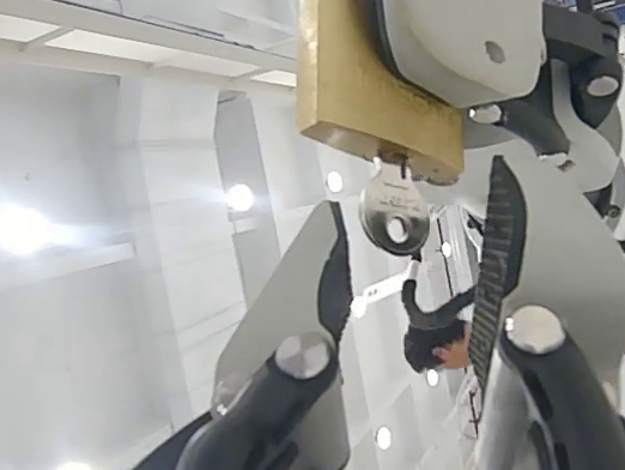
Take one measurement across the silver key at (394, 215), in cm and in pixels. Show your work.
Actual size ~ 1.9 cm
Edges: (370, 181), (418, 249)
Apparent size = sqrt((418 - 370)**2 + (249 - 181)**2) = 83 px
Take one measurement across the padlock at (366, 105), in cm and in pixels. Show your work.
Actual size ~ 4.6 cm
Edges: (299, 31), (435, 181)
Apparent size = sqrt((435 - 299)**2 + (181 - 31)**2) = 202 px
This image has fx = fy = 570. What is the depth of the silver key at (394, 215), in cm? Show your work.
Distance from the camera = focal length * actual size / apparent size = 570 * 1.9 / 83 = 13.0 cm
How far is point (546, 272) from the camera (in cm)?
10.7
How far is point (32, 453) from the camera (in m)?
2.855
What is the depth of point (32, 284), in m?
2.992
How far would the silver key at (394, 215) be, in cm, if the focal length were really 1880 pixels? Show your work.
Distance from the camera = focal length * actual size / apparent size = 1880 * 1.9 / 83 = 43.0 cm
